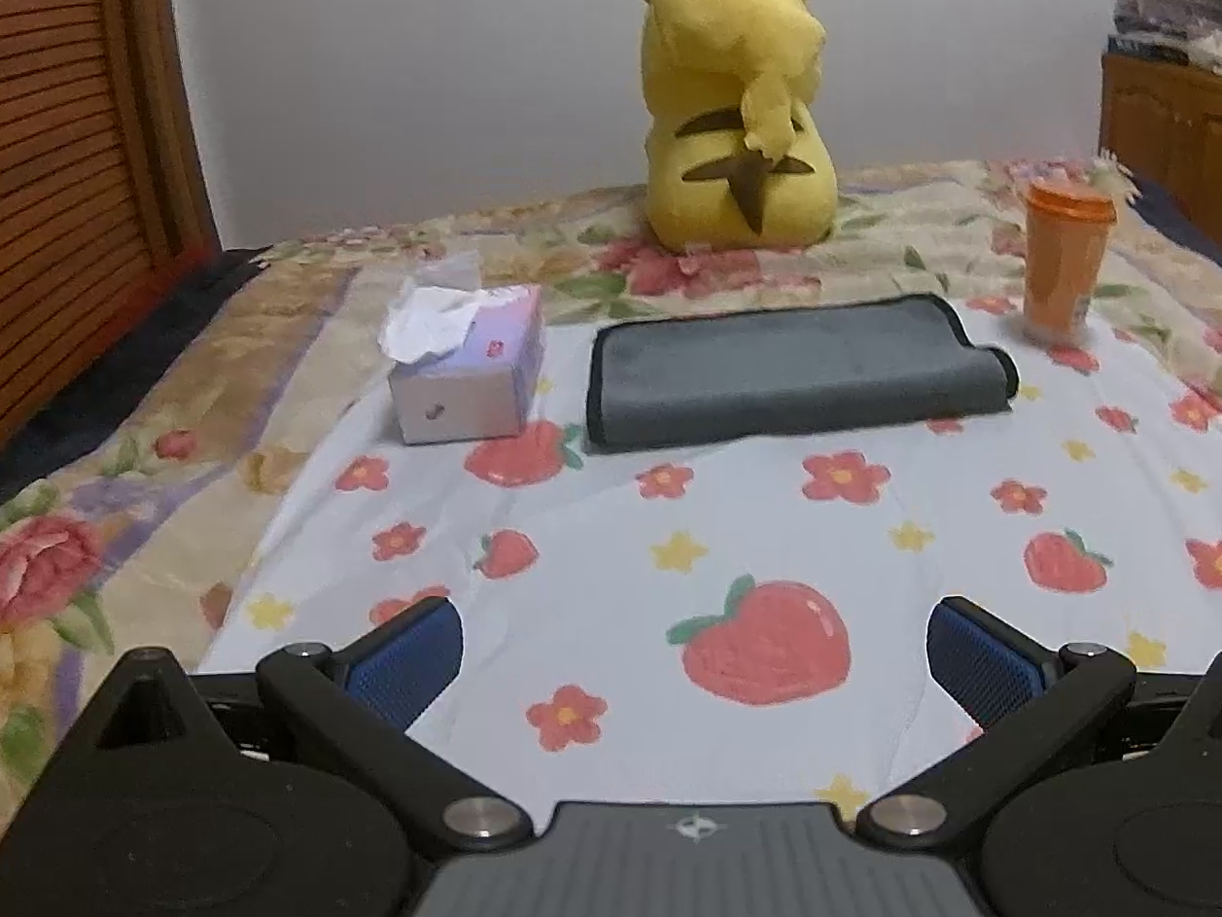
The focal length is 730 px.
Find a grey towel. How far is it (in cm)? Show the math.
Pixel: (790, 368)
Edge pixels: (587, 391), (1004, 351)
Apparent size = √((1004 - 587)² + (391 - 351)²) = 419 px
Physical size ≈ 29.8 cm
Depth = focal length · physical size / apparent size = 730 · 29.8 / 419 = 51.9 cm
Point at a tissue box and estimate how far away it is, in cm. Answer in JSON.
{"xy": [464, 370], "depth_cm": 45.7}
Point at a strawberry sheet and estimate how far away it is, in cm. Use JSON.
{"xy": [790, 542], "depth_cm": 37.8}
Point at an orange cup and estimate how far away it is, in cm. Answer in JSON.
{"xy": [1066, 260], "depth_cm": 52.2}
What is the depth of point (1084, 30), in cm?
159.4
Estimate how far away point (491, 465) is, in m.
0.45
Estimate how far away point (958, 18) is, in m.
1.58
